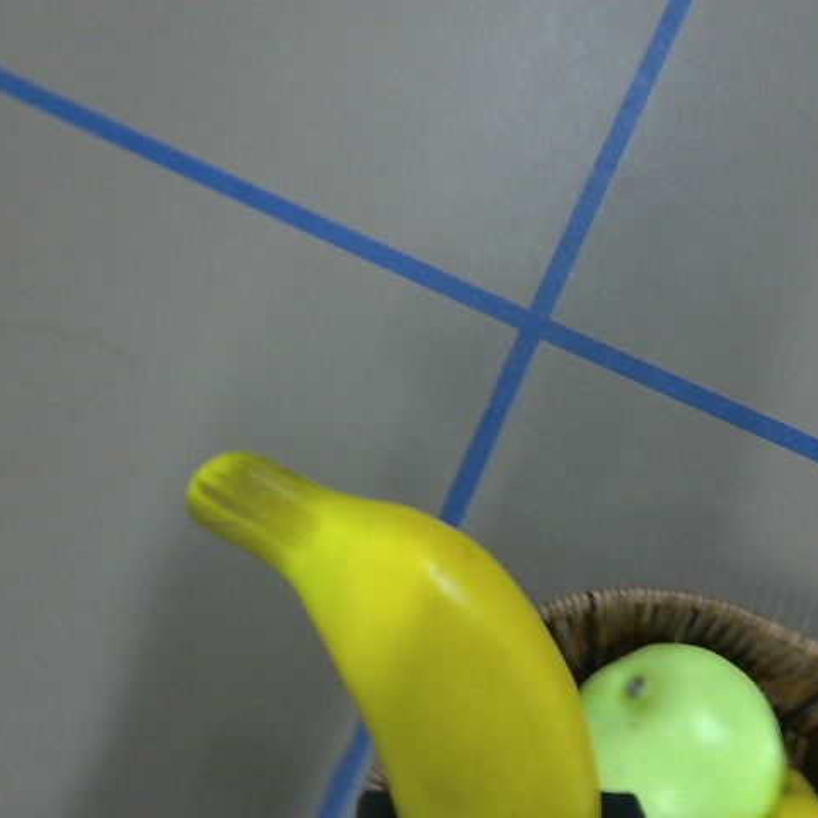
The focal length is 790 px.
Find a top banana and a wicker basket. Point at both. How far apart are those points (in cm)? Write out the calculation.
Top banana: at (450, 665), depth ≈ 13.2 cm
Wicker basket: at (810, 680), depth ≈ 30.1 cm
Difference in the image plane ≈ 15.5 cm
Depth difference = 30.1 - 13.2 = 16.9 cm
Distance = √(difference in the image plane² + depth difference²) = √(15.5² + 16.9²) = 22.9 cm
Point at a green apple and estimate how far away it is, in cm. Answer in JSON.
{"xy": [685, 731], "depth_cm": 26.0}
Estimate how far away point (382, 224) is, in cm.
35.8
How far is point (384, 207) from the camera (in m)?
0.36
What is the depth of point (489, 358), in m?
0.35
